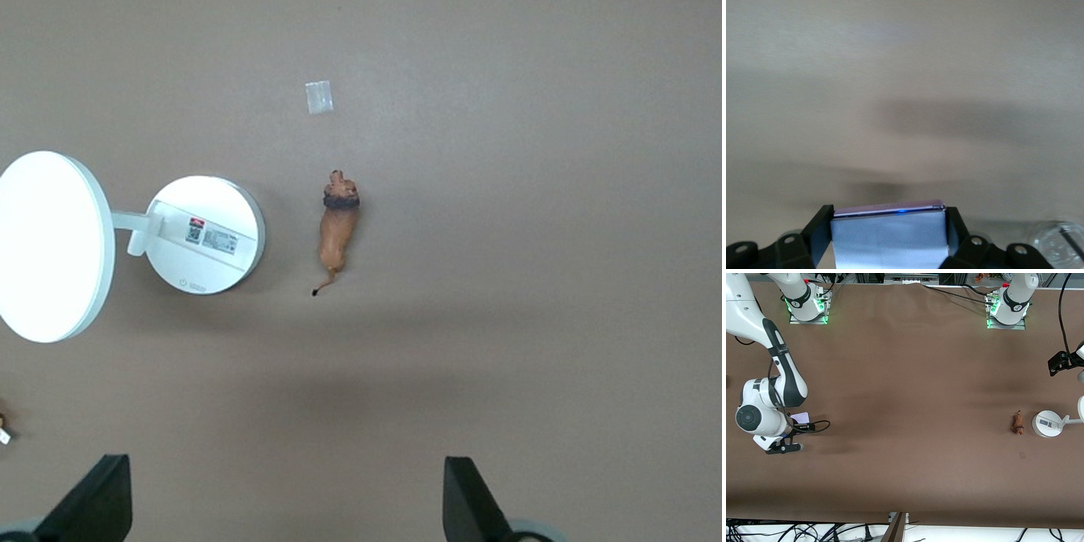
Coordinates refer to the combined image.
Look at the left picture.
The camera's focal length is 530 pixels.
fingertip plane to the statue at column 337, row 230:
33.4 centimetres
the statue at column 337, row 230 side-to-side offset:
Right by 2.4 centimetres
